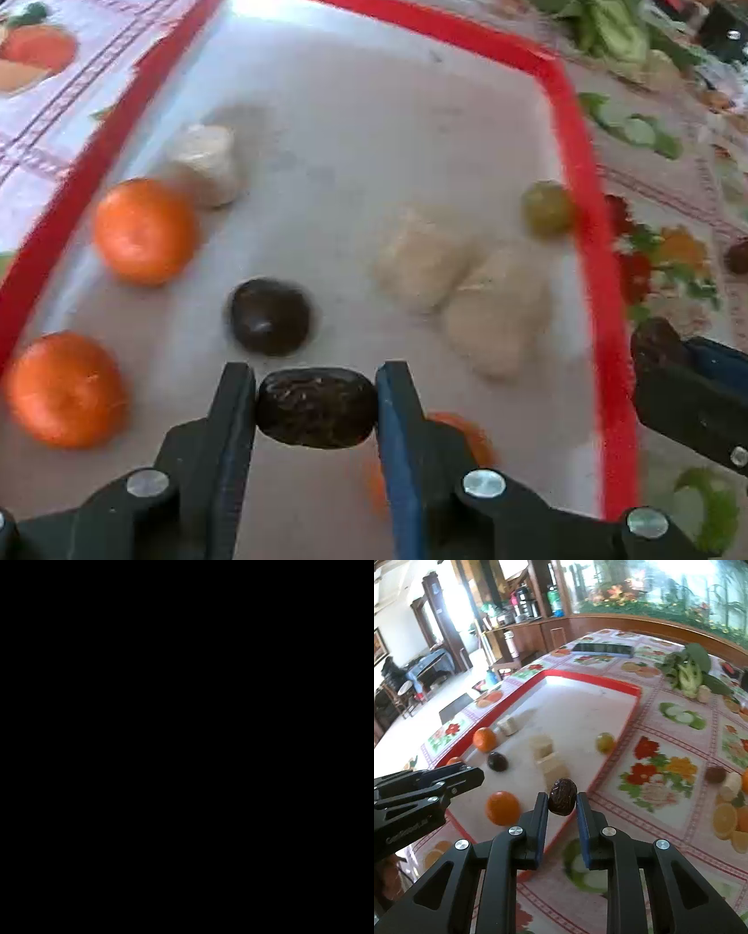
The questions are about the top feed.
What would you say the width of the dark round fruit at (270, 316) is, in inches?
1.1 inches
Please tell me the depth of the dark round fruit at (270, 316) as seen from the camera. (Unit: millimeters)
164 millimeters
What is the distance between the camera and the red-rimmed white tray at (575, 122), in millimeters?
253 millimeters
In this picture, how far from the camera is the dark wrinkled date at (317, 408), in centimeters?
11.4 centimeters
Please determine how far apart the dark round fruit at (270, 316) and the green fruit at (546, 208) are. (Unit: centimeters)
13.5 centimeters
